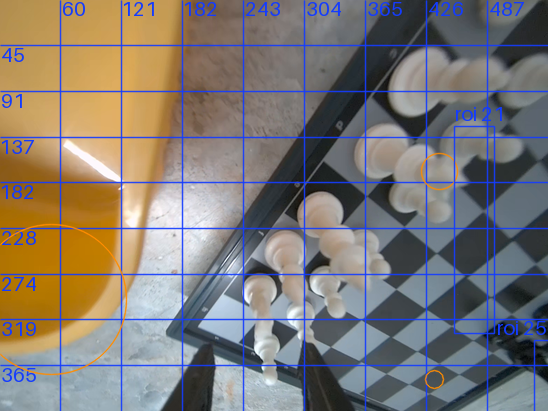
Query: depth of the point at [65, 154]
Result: 105 mm or so.
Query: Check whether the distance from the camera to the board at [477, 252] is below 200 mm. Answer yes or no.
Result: yes
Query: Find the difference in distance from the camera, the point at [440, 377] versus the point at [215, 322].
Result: by 51 mm
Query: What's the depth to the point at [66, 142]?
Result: The depth is 102 mm.
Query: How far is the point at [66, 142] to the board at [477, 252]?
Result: roughly 213 mm
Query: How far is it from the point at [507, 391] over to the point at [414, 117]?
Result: It comes to 312 mm.
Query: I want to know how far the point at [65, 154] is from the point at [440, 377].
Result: Looks like 279 mm.
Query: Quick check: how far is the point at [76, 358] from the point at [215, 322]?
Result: Around 122 mm.
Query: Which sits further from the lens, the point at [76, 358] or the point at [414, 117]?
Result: The point at [76, 358] is further.
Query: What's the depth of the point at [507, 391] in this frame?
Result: Around 245 mm.
